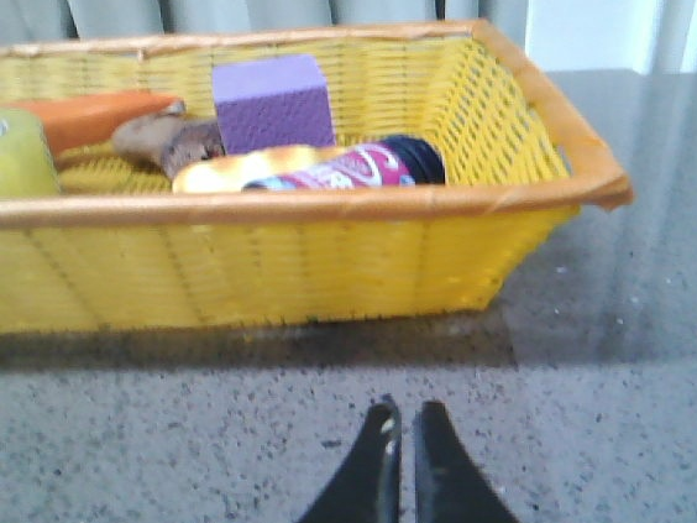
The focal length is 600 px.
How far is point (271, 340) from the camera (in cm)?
24.1
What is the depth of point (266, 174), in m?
0.273
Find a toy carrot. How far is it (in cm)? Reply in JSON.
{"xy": [87, 120], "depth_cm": 37.9}
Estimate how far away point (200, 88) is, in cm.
41.5
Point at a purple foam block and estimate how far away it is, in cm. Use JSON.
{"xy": [270, 102], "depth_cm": 31.3}
